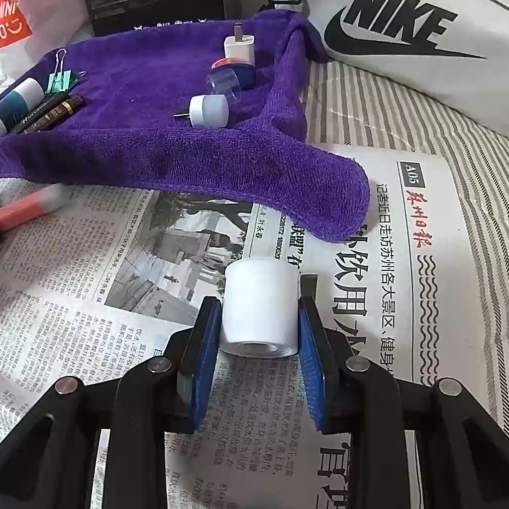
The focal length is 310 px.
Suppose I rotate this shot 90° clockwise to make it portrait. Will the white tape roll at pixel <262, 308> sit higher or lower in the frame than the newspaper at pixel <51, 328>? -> Lower.
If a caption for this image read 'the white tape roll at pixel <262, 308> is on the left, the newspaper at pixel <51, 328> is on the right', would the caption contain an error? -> Yes.
